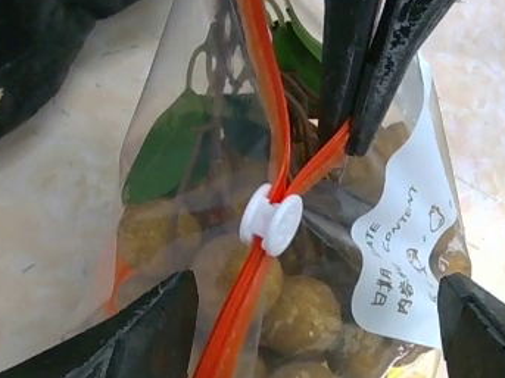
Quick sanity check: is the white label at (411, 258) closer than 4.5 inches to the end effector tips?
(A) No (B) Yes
B

